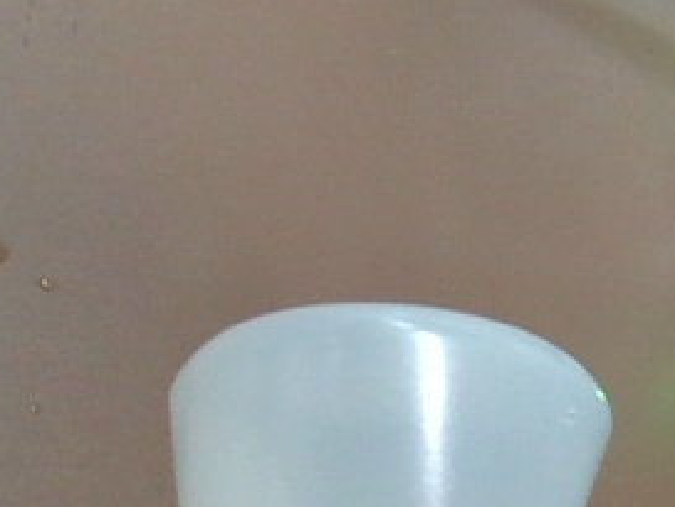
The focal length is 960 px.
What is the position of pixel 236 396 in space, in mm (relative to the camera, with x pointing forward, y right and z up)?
(138, -14, -21)

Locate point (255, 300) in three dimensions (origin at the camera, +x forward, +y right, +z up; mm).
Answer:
(355, -29, -18)

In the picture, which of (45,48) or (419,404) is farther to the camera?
(45,48)

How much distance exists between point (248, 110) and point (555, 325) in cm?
16.6

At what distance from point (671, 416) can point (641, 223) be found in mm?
114

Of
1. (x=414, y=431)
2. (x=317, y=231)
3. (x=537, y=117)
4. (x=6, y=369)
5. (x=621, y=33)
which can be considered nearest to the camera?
(x=414, y=431)

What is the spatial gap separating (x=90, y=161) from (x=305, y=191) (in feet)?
0.282

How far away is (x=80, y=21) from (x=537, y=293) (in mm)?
223

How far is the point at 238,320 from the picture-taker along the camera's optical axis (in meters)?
0.347

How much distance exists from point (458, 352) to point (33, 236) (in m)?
0.227

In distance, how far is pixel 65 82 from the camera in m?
0.360

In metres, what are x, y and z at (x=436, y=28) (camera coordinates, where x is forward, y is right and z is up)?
(0.493, 0.051, 0.113)

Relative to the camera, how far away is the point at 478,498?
12.1 cm

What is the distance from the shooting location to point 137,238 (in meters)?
0.343

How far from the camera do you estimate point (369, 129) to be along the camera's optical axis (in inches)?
17.01

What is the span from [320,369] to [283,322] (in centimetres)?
1.1

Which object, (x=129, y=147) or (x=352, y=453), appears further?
(x=129, y=147)

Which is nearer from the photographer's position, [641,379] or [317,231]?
[317,231]

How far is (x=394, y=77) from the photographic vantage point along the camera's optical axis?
0.457 metres

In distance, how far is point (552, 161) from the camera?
492mm

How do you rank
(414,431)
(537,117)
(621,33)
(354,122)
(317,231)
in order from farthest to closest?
(621,33), (537,117), (354,122), (317,231), (414,431)

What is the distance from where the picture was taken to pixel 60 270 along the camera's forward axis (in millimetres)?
322

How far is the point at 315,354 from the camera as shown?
0.437 ft
